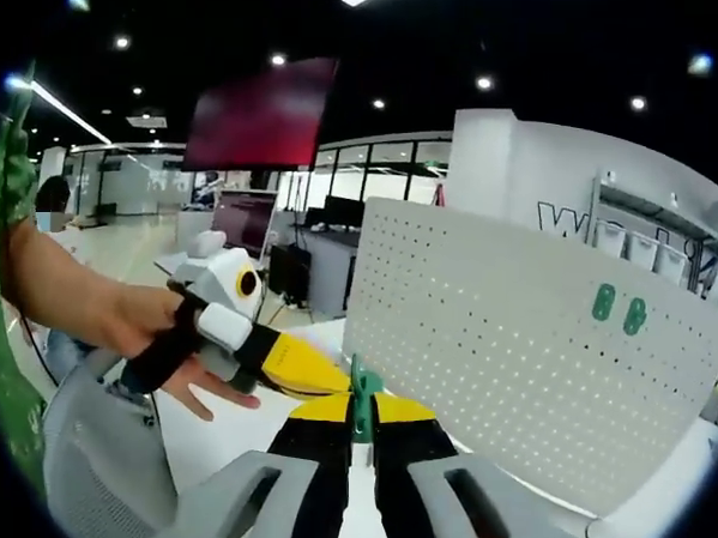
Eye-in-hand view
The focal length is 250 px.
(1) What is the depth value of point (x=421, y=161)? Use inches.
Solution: 145.1 in.
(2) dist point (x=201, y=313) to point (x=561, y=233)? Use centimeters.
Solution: Looks like 276.7 cm.
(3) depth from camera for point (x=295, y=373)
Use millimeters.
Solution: It's about 124 mm away.
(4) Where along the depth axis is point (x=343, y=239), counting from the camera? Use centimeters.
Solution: The depth is 251.5 cm.
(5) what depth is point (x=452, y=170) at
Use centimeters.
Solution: I'd say 255.6 cm.
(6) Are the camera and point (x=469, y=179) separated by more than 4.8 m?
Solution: no
